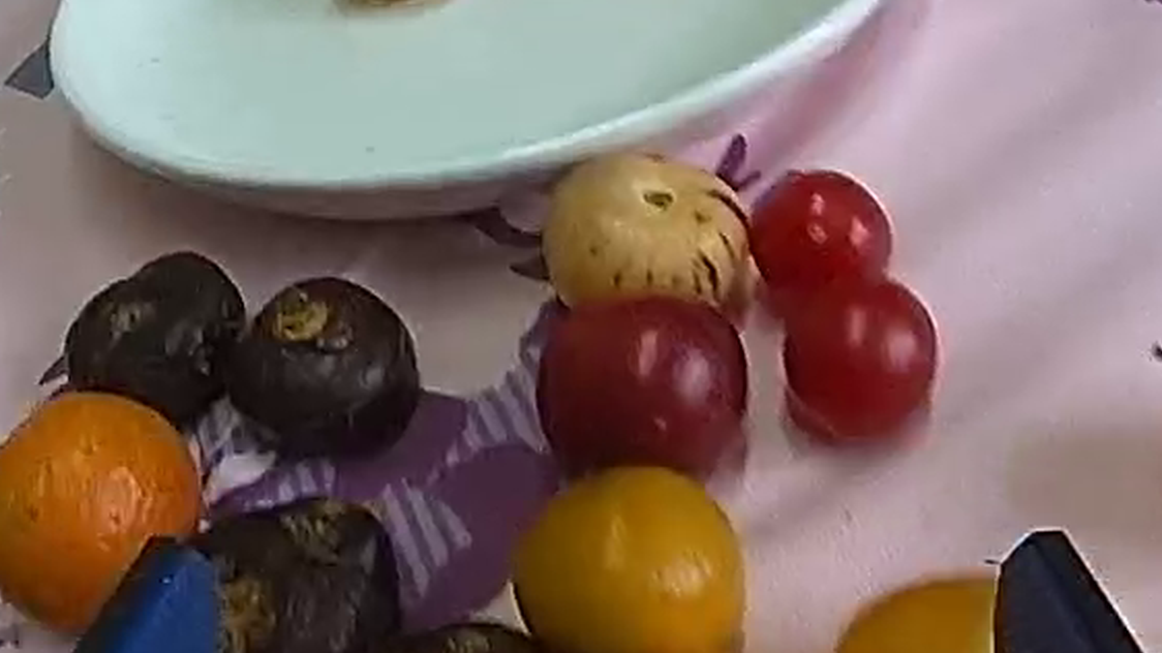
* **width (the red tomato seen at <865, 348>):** 2.8 cm
